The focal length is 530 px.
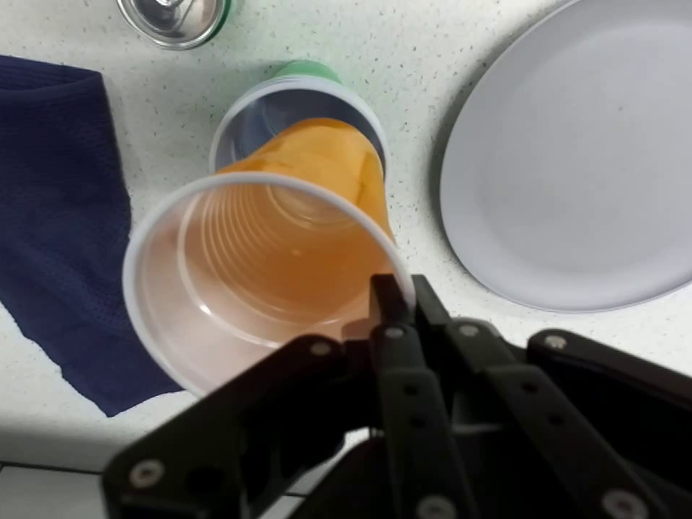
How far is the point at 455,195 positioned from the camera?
40.6cm

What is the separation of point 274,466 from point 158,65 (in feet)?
1.060

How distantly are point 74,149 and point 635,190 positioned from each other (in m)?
0.415

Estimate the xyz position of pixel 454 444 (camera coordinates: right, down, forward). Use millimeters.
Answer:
(17, 29, 85)

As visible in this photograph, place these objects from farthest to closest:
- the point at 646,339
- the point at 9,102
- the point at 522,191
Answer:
the point at 646,339
the point at 522,191
the point at 9,102

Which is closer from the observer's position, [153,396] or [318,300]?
[318,300]

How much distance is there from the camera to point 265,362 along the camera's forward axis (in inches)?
4.54

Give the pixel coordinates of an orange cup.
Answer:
(336,158)

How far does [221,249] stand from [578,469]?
0.542 feet

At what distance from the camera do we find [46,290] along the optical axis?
416 millimetres

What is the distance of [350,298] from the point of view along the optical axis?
22.0cm

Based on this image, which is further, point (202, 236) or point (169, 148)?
point (169, 148)

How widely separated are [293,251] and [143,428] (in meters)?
0.406

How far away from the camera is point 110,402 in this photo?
20.23 inches

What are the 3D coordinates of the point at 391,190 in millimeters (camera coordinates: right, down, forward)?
(35, -53, 413)

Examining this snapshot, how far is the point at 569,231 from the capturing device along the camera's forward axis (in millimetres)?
432

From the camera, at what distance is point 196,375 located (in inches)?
6.86

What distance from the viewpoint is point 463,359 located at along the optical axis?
0.387 ft
